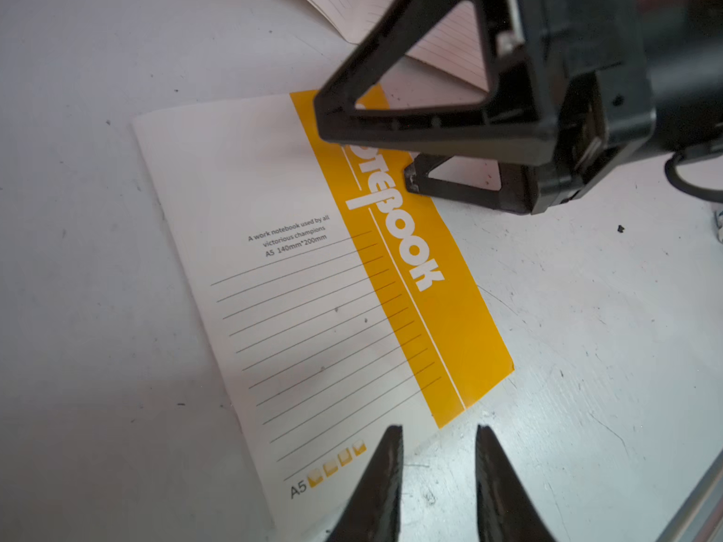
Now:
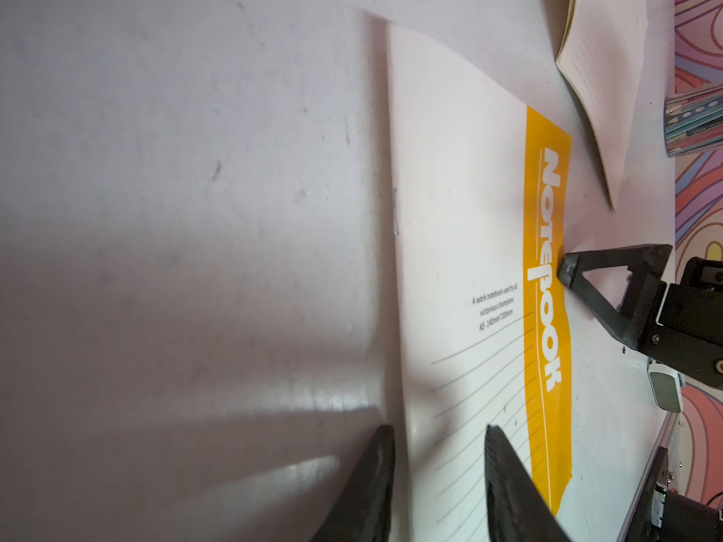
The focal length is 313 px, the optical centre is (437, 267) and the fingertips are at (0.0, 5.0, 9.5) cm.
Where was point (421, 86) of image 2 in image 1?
[166, 136]
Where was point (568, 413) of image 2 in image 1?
[475, 306]
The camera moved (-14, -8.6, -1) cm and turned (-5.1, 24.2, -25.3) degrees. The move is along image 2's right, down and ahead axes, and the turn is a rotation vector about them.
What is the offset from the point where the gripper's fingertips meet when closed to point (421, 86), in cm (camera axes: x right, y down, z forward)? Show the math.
Same point in image 1: (166, 136)
Lens distortion: small
Corrected for the turn = (166, 136) rotated by (5.1, -24.2, 25.3) degrees = (-75, -239)
Disparity in x = -75 − 421 = -496 px
Pixels from centre = -75 − 437 = -512 px
Depth = (focal length × move right − pixels from centre × move ahead) / disparity = (313 × (-14) − (-512) × (-1)) / (-496) = (-4382 − 512) / (-496) = -4894 / (-496) = 9.9 cm
Right of the camera ≈ -0.5 cm
Down from the camera ≈ -5.4 cm
From the fingertips = (right, down, depth) − fingertips = (-0.5, -5.4, 9.9) − (0.0, 5.0, 9.5) = (-0.5, -10.4, 0.4) cm
Between the fingers? no
